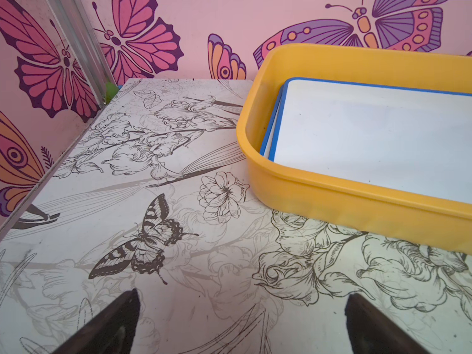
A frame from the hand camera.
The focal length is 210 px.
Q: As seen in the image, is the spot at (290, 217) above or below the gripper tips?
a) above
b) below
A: a
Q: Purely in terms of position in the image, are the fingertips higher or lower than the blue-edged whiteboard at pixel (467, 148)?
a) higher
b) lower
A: b
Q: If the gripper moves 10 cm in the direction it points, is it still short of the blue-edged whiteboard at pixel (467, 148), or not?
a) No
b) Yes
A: b
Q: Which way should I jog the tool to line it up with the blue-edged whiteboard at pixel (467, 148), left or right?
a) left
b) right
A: b
